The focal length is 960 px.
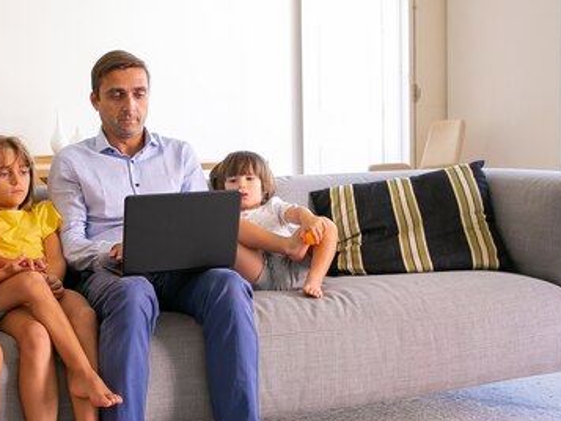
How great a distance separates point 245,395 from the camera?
6.80ft

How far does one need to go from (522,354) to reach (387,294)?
0.40 metres

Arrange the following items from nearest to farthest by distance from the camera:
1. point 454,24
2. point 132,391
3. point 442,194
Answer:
point 132,391, point 442,194, point 454,24

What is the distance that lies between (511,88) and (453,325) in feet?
9.95

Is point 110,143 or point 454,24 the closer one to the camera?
point 110,143

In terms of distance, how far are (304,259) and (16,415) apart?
0.91 metres

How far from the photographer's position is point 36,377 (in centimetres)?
198

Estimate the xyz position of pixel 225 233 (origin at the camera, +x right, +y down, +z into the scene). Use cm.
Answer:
(-13, 5, 223)

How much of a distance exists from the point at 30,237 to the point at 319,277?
728mm

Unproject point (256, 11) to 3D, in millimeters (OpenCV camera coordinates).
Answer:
(-153, -1280, 6229)

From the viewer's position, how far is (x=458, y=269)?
2746 mm

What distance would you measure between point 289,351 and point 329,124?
430 centimetres

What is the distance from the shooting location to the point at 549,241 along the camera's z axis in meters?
2.65

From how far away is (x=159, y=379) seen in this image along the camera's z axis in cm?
210

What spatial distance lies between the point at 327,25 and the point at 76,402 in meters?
4.71

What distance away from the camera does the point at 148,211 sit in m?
2.08

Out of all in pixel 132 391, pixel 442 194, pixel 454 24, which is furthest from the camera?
pixel 454 24

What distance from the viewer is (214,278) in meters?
2.18

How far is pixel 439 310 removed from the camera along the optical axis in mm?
2412

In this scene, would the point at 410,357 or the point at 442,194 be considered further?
the point at 442,194

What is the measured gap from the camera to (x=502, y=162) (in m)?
5.29

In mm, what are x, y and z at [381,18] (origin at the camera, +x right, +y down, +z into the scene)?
(671, -1286, 6496)

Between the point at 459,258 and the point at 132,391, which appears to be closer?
the point at 132,391
